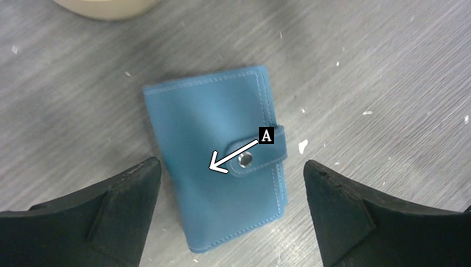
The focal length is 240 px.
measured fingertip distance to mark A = 15 mm.
